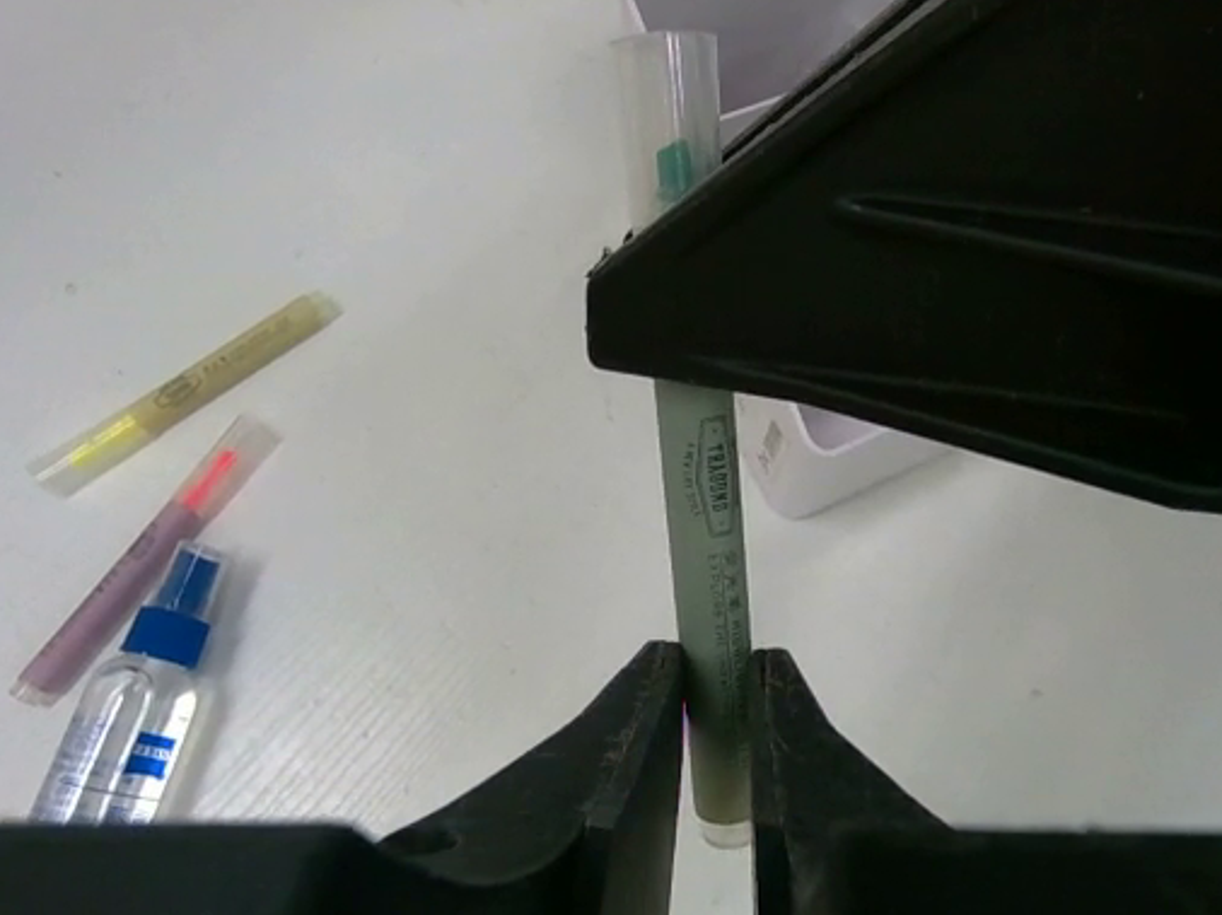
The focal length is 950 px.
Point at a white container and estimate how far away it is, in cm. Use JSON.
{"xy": [776, 18], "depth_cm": 31.5}
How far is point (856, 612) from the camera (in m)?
0.359
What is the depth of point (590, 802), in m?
0.084
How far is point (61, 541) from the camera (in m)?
0.331
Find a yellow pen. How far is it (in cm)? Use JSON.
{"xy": [107, 445], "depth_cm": 34.0}
